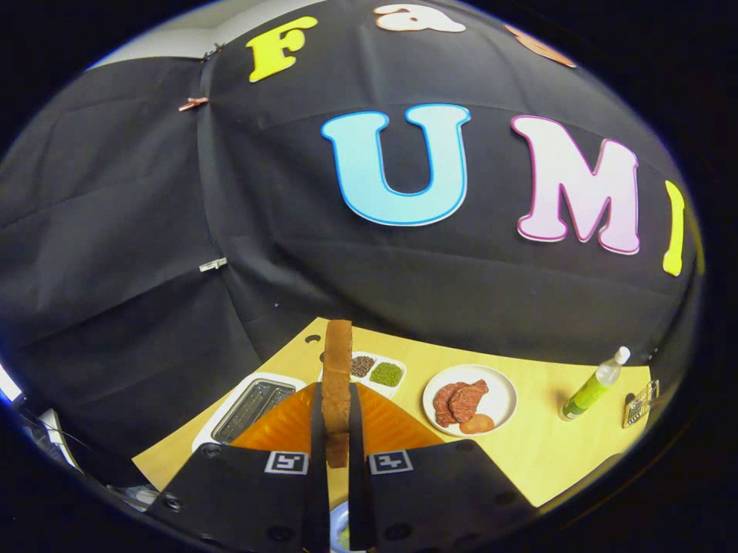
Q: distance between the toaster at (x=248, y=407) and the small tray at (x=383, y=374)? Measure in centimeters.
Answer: 31.2 cm.
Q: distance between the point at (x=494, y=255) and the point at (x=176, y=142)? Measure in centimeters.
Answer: 103.9 cm.
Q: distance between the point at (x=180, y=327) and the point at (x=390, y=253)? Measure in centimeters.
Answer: 75.7 cm.
